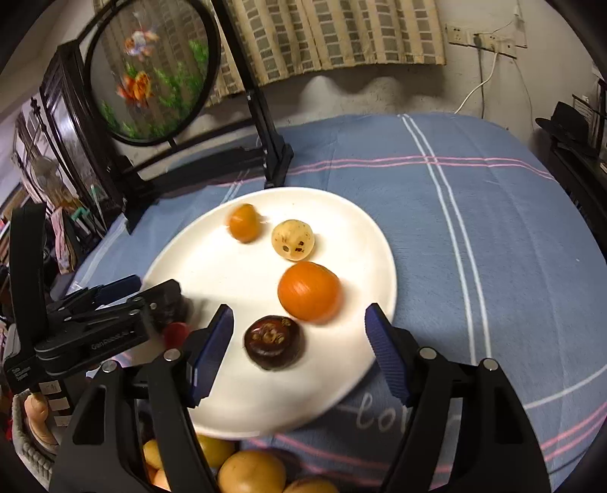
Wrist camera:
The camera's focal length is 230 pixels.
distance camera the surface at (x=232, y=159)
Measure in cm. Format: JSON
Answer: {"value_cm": 34.5}
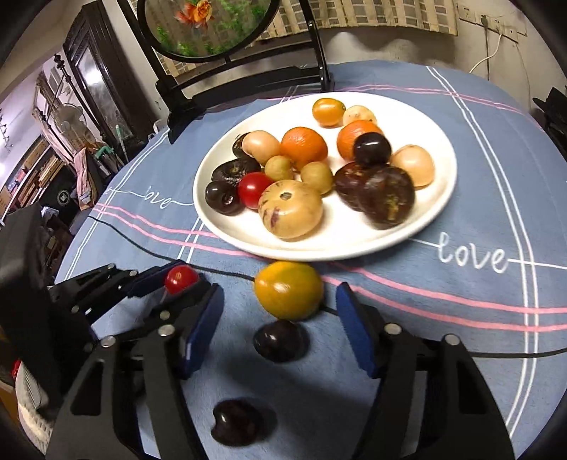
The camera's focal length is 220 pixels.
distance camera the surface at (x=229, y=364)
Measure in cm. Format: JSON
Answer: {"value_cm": 12.9}
